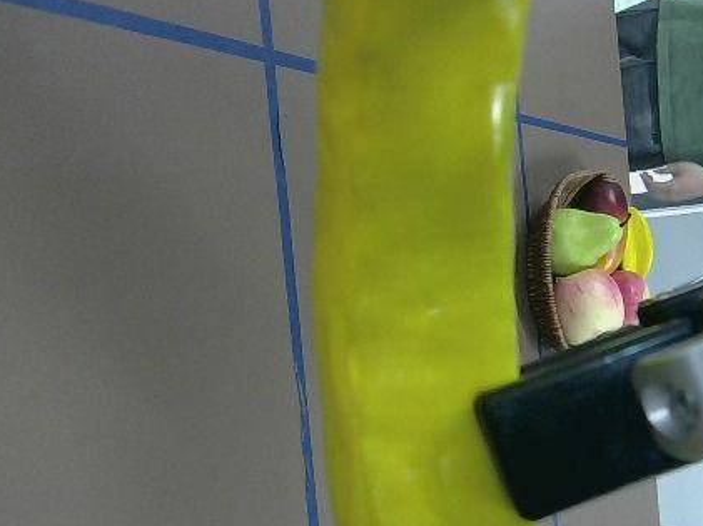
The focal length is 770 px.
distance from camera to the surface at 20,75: 38.0 centimetres
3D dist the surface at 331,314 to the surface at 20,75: 30.7 centimetres
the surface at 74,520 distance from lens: 38.3 centimetres
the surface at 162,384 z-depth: 43.2 centimetres
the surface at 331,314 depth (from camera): 13.1 centimetres
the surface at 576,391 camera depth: 12.2 centimetres
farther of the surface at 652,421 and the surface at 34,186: The surface at 34,186
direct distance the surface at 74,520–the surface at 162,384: 8.2 centimetres
